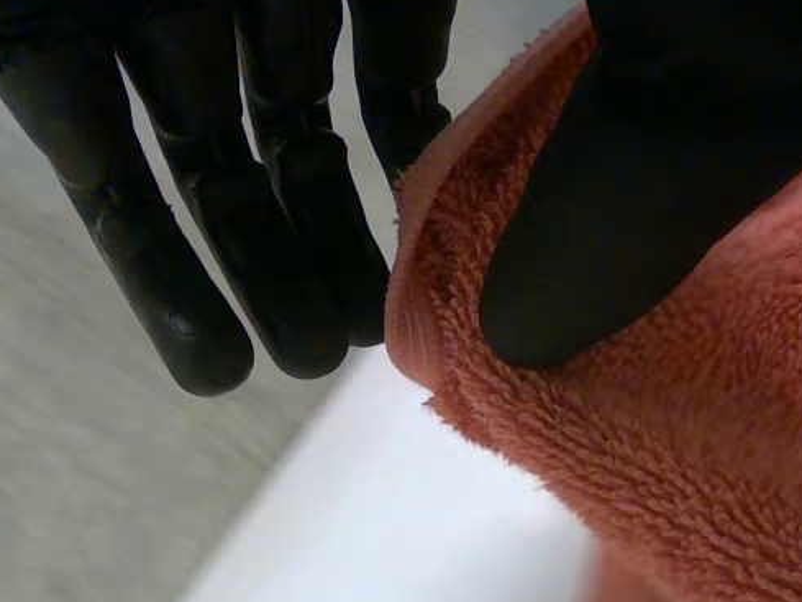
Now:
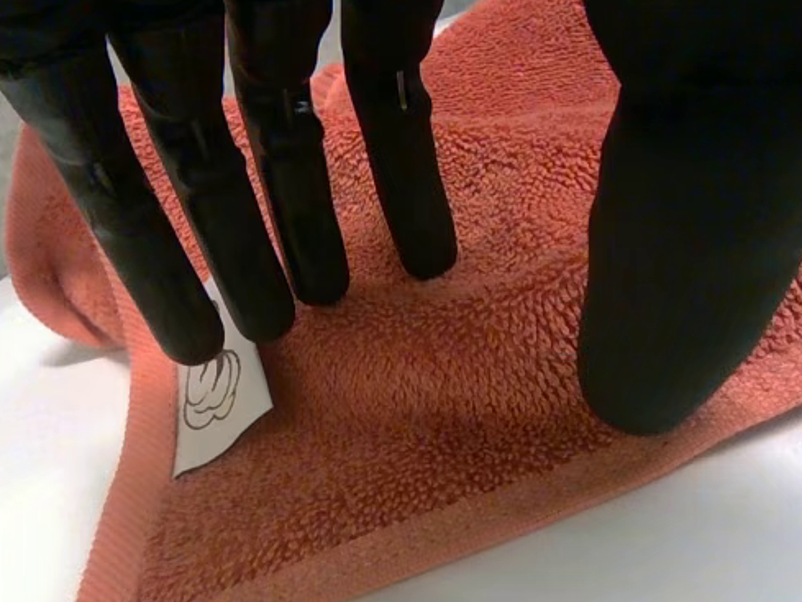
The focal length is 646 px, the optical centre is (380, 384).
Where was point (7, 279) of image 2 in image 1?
[299, 449]
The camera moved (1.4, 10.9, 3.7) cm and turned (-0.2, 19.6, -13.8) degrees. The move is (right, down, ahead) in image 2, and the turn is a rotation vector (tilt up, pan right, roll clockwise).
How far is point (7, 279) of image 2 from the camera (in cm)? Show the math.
Same point in image 1: (299, 449)
Lens distortion: small
Without the rotation = (299, 449) rotated by (0.2, -19.6, 13.8) degrees = (42, 402)
Parallax in y = 402 - 279 = 123 px
Pixels from centre = 402 - 384 = 18 px
Depth = (focal length * move down - pixels from centre * move ahead) / parallax = (646 * 10.9 - 18 * 3.7) / 123 = (7041.4 - 66.6) / 123 = 6974.8 / 123 = 56.7 cm
